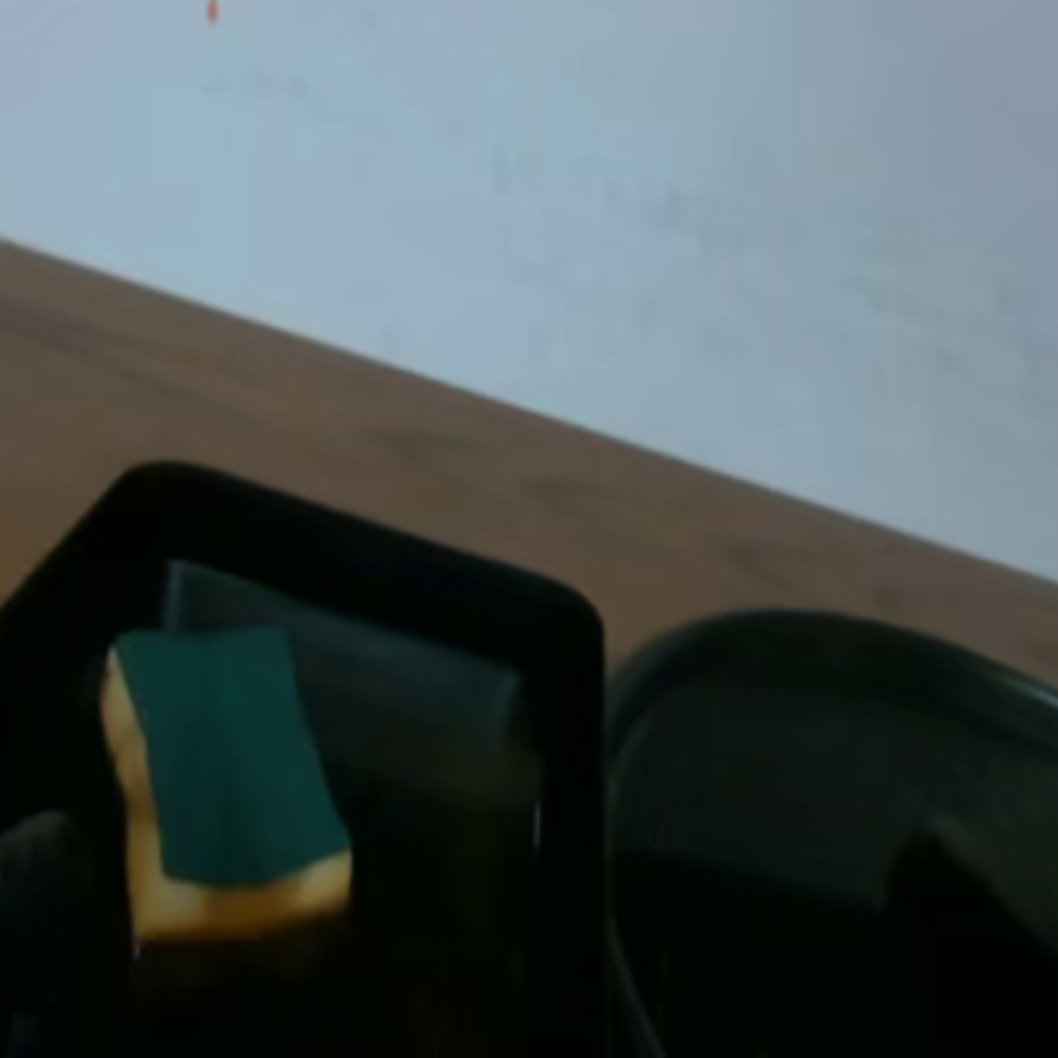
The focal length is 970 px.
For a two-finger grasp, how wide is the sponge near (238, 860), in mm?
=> about 51 millimetres
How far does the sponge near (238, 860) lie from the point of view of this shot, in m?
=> about 0.243 metres
